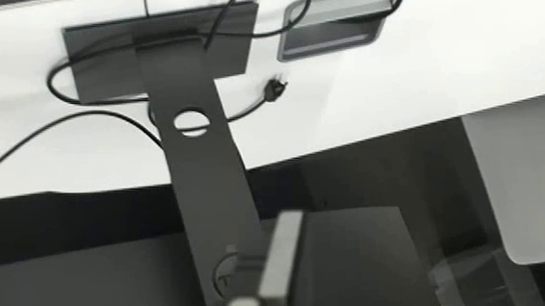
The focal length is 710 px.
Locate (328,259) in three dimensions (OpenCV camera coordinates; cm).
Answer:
(7.3, 13.5, 89.5)

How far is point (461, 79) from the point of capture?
1.310 metres

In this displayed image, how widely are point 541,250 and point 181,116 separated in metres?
0.967

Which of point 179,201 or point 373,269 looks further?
point 373,269

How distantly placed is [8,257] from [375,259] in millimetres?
436

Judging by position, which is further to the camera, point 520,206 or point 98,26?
point 520,206

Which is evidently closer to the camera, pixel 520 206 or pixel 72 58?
pixel 72 58

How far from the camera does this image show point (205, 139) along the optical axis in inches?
32.94

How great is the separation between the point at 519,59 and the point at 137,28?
0.761 metres

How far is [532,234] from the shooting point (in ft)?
4.892

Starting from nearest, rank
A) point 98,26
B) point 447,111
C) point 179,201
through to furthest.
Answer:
point 179,201 < point 98,26 < point 447,111

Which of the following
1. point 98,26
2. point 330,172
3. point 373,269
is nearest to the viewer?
point 98,26

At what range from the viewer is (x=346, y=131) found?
4.577 ft

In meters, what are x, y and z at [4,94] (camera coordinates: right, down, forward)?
(-0.330, -0.073, 0.938)

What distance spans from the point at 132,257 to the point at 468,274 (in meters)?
5.101

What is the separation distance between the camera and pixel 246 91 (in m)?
1.109

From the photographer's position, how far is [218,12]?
0.881 m

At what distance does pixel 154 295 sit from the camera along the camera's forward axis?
806 mm

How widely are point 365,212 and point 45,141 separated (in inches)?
19.03

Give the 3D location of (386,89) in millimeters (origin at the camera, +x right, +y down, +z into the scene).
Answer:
(206, -114, 1258)

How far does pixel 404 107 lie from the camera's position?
1363 millimetres

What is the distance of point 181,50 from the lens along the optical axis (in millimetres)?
895

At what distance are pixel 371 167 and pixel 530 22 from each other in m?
0.401
